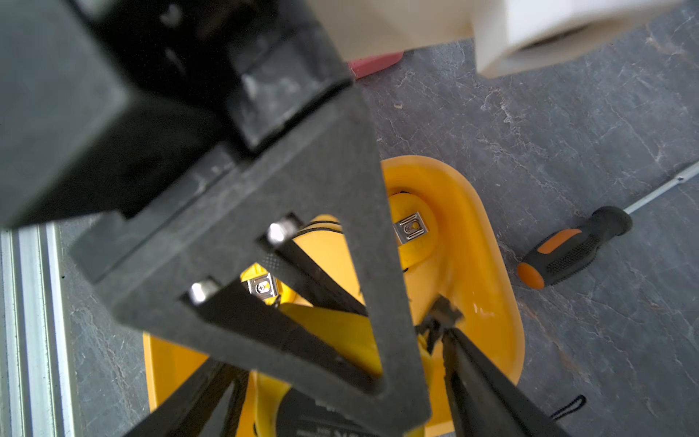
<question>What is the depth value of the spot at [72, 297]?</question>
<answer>~23.9 cm</answer>
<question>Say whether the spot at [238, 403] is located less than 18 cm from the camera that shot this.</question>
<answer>yes</answer>
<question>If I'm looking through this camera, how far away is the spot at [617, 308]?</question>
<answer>~21.3 cm</answer>
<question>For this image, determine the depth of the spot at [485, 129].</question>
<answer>~24.4 cm</answer>
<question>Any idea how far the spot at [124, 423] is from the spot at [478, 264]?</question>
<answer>~33.2 cm</answer>
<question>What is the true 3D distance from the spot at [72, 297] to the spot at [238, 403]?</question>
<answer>~27.5 cm</answer>
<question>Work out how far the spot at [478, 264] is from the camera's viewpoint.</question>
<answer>~18.9 cm</answer>
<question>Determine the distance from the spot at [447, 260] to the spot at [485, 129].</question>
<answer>~12.9 cm</answer>
